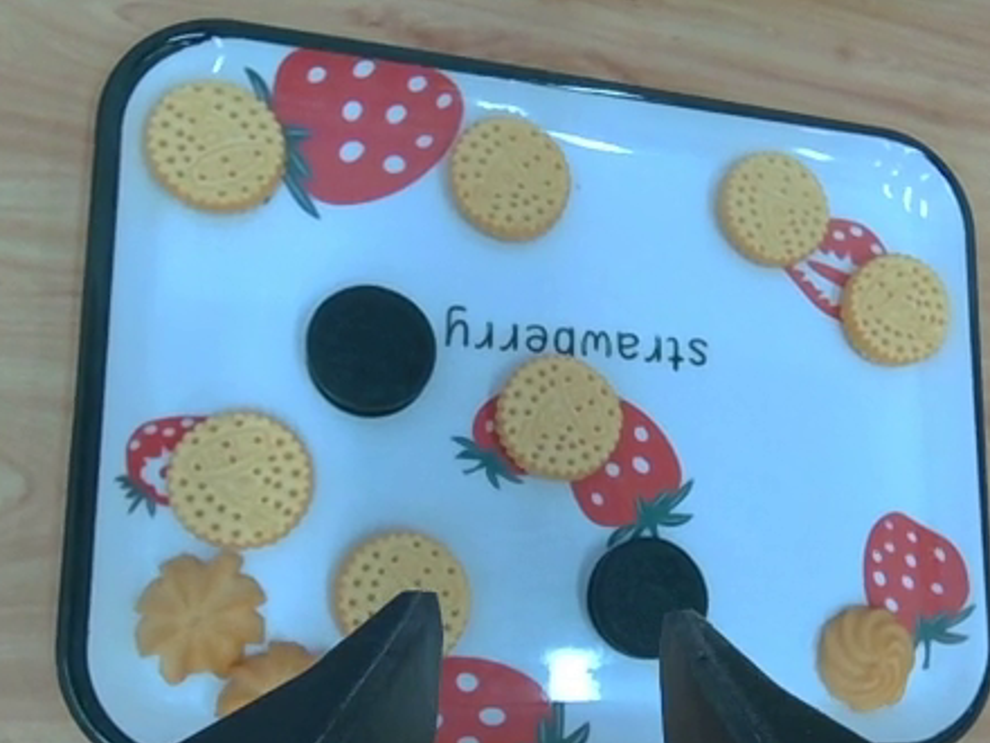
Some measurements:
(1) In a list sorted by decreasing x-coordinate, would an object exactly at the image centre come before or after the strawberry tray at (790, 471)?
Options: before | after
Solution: after
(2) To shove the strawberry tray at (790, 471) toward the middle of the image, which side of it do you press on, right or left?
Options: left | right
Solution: right
